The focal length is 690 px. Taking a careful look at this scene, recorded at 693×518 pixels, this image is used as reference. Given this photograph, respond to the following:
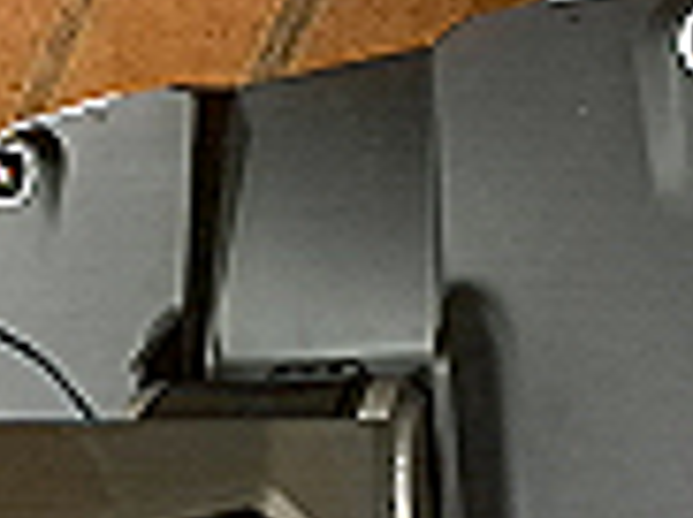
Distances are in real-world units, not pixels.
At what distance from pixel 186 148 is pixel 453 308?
9.73 inches

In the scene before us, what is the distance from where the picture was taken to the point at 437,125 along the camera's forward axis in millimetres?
437

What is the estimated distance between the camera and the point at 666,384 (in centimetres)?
36.1

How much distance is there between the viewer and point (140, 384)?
0.48 m

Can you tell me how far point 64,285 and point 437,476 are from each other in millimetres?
336

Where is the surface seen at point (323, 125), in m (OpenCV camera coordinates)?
(-0.017, -0.099, 0.519)

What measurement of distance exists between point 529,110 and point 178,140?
0.858ft

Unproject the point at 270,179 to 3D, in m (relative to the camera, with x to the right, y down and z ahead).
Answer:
(-0.057, -0.060, 0.522)

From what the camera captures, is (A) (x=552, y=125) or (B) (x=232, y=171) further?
(B) (x=232, y=171)

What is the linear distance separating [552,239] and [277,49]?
0.50m

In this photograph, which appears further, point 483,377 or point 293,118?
point 293,118

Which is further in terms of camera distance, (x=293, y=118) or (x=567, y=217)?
(x=293, y=118)

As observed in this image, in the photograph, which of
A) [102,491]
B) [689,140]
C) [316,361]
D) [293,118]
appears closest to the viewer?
[102,491]

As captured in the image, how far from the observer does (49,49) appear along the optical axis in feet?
3.05

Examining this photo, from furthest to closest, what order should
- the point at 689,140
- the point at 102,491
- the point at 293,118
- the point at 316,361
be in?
1. the point at 293,118
2. the point at 316,361
3. the point at 689,140
4. the point at 102,491

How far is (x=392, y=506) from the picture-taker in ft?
1.05

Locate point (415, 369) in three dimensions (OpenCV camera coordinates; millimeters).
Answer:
(43, 70, 431)

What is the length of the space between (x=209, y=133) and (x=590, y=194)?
11.41 inches

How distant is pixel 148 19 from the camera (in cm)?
87.2

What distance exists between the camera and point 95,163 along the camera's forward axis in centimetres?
55.3

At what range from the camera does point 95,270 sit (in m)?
0.53

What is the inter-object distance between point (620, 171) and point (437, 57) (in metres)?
0.14

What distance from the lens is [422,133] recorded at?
18.99 inches
